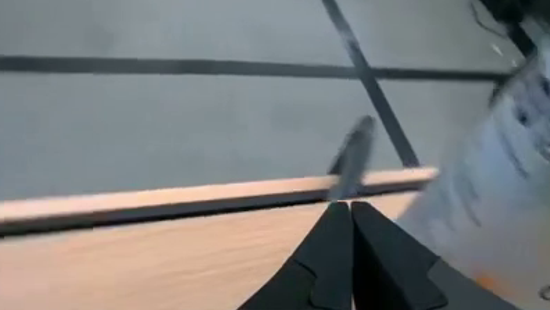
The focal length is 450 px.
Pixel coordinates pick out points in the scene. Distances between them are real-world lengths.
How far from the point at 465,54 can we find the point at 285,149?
119.1cm

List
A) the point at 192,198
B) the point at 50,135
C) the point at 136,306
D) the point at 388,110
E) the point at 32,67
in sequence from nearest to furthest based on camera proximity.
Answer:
the point at 136,306 < the point at 192,198 < the point at 50,135 < the point at 32,67 < the point at 388,110

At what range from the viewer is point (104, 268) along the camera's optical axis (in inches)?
7.51

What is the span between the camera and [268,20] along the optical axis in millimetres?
1873

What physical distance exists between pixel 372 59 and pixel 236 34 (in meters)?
0.58

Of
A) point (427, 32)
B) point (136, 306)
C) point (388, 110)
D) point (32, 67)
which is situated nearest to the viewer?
point (136, 306)

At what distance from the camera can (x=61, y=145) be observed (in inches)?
50.18

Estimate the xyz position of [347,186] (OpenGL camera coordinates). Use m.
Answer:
(0.043, -0.019, -0.264)

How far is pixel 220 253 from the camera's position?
207 millimetres

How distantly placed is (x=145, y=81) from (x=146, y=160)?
1.057ft

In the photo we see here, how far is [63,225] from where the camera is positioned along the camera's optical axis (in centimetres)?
21.2

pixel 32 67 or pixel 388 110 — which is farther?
pixel 388 110

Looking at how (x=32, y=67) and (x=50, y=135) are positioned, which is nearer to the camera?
(x=50, y=135)

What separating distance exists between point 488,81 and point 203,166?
55.21 inches

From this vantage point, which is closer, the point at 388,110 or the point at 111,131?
the point at 111,131

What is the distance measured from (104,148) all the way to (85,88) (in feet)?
0.80

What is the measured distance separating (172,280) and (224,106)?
52.44 inches

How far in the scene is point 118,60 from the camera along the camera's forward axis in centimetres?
152.6

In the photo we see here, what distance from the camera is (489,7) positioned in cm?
251.8

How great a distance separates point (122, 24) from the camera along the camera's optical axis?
1642 millimetres

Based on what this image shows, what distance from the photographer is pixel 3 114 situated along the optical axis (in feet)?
4.26

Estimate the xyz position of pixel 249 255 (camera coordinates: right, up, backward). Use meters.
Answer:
(-0.011, -0.046, -0.210)

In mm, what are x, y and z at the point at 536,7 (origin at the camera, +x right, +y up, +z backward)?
(1499, 843, -2434)
